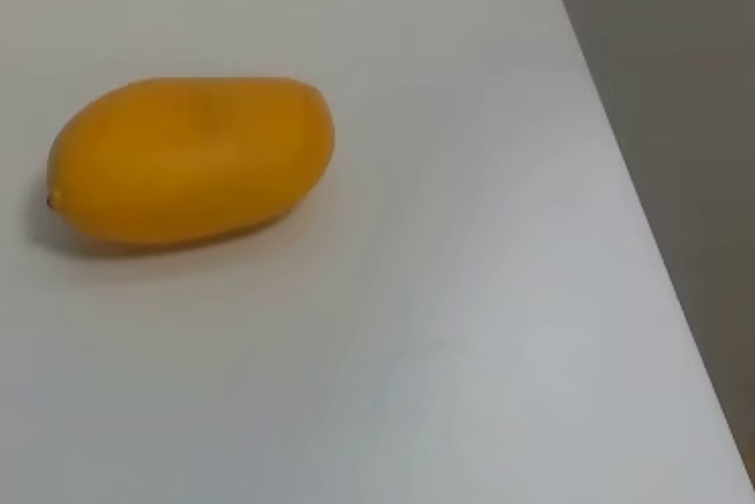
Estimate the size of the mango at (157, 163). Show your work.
Actual span ≈ 11.1 cm
Edge pixels: (47, 163), (327, 163)
Span in pixels = 327 − 47 = 280 px
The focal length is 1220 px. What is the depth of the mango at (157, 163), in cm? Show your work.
Depth = focal length × actual span ÷ span in pixels = 1220 × 11.1 ÷ 280 = 48.4 cm
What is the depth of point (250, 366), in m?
0.460
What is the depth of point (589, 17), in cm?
73.8
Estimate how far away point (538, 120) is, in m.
0.557
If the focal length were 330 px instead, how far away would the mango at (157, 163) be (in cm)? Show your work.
Depth = focal length × actual span ÷ span in pixels = 330 × 11.1 ÷ 280 = 13.1 cm
